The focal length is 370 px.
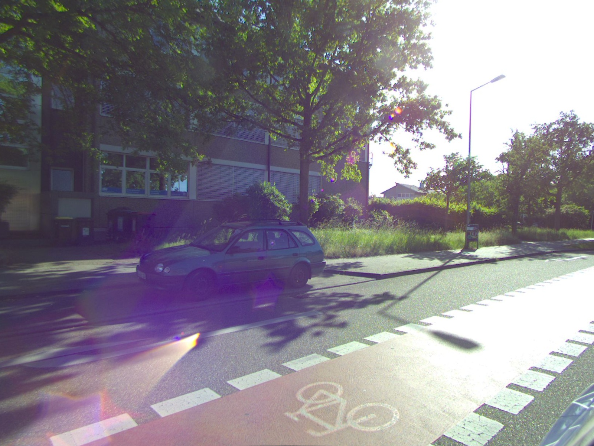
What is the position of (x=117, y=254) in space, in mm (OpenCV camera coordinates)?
(-5503, 932, 11169)

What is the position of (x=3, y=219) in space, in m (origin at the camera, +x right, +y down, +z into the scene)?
(-10.94, -0.14, 13.48)

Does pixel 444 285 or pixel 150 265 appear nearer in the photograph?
pixel 150 265

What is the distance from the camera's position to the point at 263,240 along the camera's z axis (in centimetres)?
916

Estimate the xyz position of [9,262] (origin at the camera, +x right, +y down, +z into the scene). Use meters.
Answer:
(-6.93, 0.92, 8.72)

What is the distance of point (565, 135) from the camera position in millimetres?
36700

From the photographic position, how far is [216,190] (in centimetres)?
2195

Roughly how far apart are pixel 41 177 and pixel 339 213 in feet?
64.4

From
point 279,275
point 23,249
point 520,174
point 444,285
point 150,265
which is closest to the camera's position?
point 150,265

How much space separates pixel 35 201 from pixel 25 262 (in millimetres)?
8195

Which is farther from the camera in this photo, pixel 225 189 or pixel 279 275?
pixel 225 189

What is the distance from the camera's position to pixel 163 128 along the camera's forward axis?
8066mm

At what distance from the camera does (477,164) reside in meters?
22.8

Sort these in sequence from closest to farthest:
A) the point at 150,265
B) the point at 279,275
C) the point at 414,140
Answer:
the point at 150,265 → the point at 279,275 → the point at 414,140

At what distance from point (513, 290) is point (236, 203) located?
1220 cm

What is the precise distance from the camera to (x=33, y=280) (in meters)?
7.34

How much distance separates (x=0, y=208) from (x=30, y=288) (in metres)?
8.74

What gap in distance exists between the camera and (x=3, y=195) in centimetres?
1341

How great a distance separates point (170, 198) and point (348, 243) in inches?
413

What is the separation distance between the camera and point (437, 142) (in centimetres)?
1513

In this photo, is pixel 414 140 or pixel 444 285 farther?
pixel 414 140

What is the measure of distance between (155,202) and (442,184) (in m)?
16.9

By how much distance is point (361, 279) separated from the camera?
9.64 m
